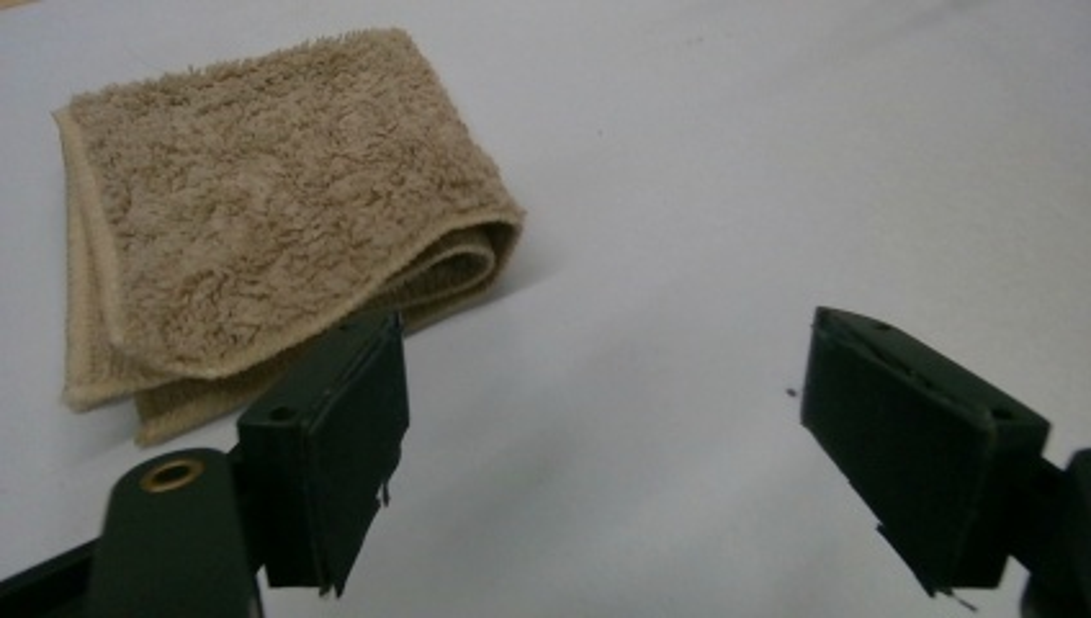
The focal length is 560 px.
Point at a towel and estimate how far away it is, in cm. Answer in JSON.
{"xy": [289, 199], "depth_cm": 17.1}
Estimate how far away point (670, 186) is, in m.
0.21
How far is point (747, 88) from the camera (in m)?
0.24
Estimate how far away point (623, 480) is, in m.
0.15
